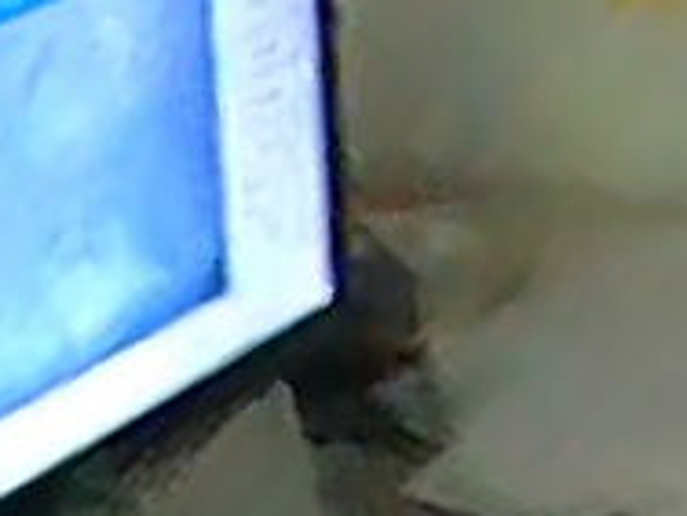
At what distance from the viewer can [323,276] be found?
132.9 cm

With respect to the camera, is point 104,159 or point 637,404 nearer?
point 104,159

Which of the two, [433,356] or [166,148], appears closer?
[166,148]

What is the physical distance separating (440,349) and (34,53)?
41.6 centimetres

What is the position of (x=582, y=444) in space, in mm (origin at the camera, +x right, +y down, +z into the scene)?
(149, 116, 1401)

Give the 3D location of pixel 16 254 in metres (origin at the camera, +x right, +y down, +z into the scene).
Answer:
(-0.161, -0.002, 1.097)

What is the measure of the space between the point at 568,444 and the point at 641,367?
0.07 m

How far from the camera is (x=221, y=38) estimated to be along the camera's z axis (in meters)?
1.18

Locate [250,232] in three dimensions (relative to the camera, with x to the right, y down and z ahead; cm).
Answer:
(-5.3, -1.5, 127.4)

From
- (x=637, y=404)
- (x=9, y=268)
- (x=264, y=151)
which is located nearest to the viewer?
(x=9, y=268)

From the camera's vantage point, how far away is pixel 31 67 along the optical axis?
1076 mm

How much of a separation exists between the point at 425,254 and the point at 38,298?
36.4 cm

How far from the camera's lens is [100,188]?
1.15 m

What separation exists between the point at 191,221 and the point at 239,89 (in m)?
0.08

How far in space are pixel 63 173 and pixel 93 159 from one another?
0.84 inches

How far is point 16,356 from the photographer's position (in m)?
1.12

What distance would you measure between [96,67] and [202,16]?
0.08 metres

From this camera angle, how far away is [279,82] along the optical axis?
1.21m

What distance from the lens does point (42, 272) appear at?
1.12 meters

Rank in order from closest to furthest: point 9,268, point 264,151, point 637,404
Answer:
point 9,268 → point 264,151 → point 637,404

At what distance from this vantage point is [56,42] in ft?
3.54

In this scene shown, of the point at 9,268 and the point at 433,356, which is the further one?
the point at 433,356

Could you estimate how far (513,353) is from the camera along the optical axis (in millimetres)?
1398
